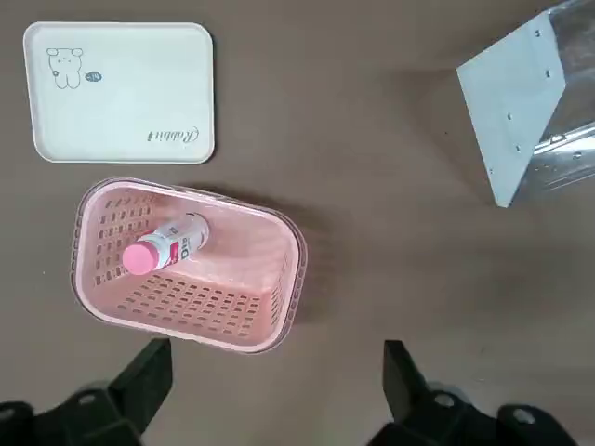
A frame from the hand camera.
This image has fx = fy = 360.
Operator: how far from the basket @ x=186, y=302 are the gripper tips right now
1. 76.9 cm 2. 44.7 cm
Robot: 2
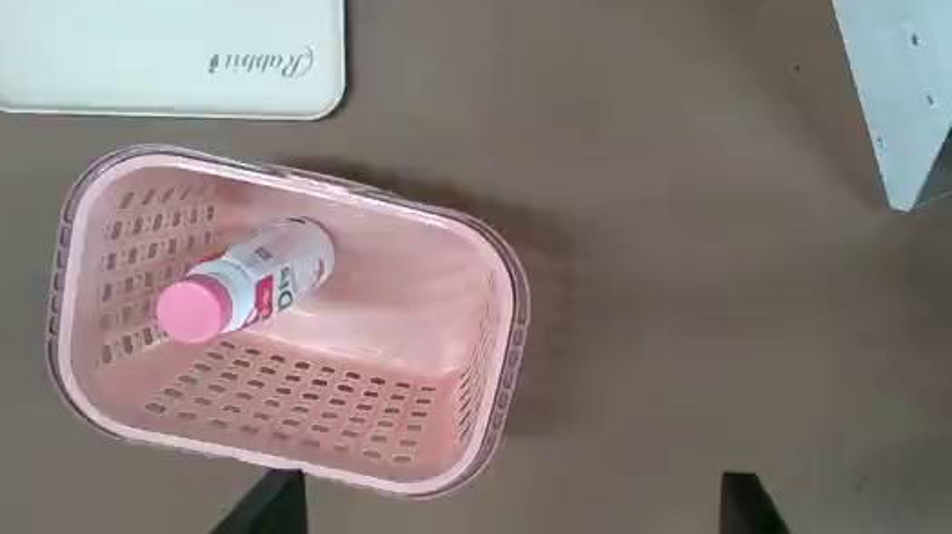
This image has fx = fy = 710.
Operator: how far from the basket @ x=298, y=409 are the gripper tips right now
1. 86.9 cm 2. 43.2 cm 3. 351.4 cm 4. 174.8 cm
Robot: 2
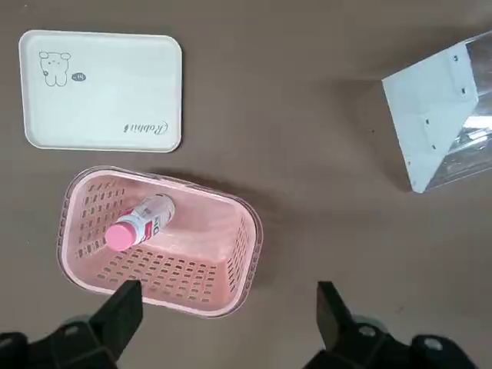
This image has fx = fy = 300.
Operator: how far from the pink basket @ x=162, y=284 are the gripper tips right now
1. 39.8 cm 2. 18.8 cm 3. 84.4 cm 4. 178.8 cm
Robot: 1
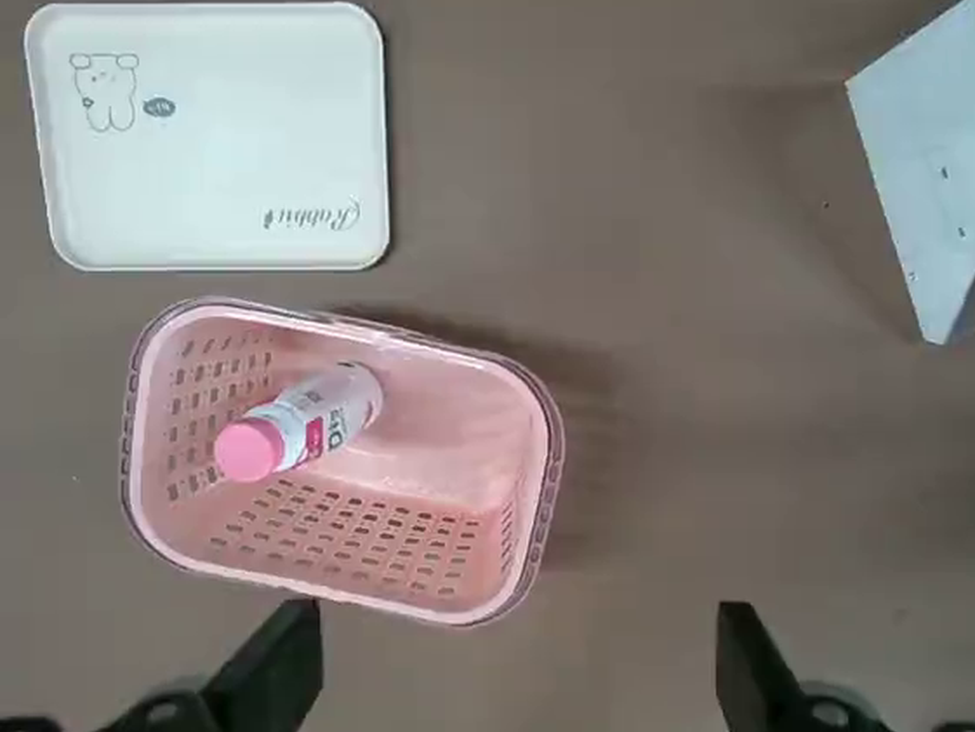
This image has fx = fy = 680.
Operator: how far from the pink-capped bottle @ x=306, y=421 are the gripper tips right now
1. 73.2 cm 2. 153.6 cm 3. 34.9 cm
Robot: 3
